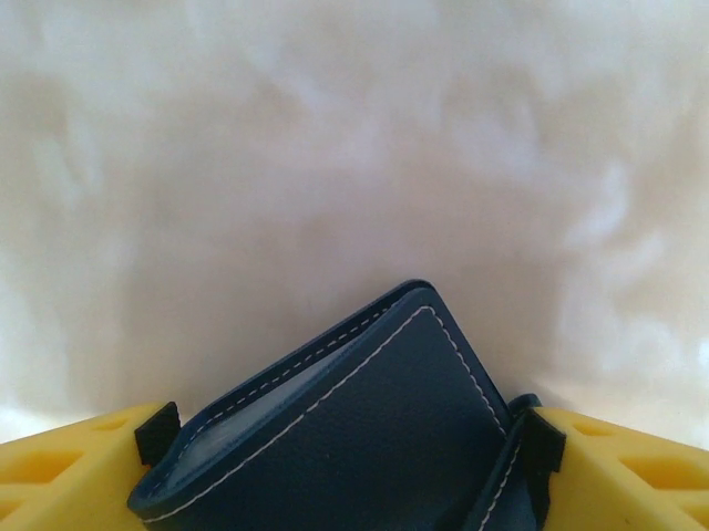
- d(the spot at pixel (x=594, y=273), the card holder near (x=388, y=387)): 6 cm
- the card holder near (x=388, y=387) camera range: 8 cm
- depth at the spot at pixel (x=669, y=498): 6 cm
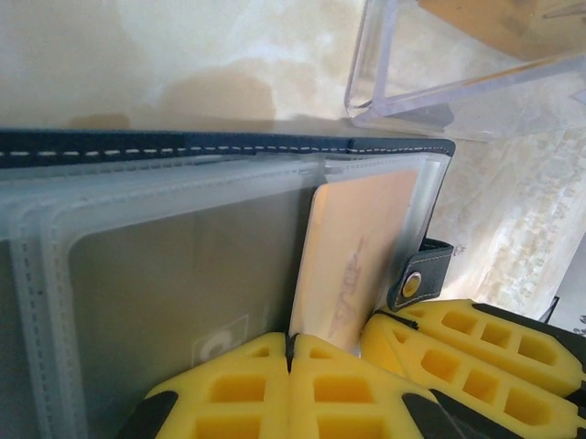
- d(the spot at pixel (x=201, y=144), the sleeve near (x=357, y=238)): 5 cm
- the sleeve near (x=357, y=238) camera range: 10 cm
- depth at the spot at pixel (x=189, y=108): 7 cm
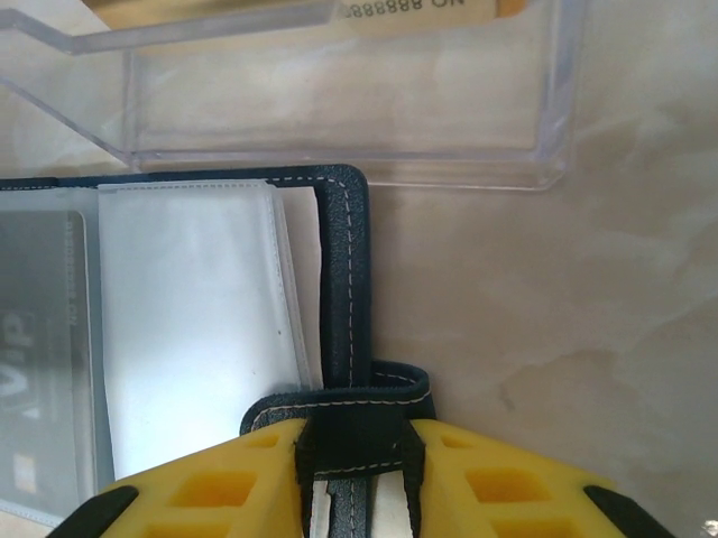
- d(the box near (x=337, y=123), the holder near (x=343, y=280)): 3 cm
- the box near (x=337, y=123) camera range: 10 cm
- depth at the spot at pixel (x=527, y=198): 8 cm
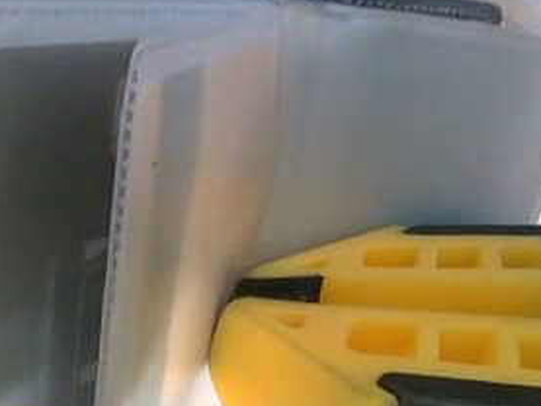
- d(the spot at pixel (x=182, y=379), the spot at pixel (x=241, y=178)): 4 cm
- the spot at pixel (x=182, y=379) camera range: 13 cm
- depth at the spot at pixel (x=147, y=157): 10 cm
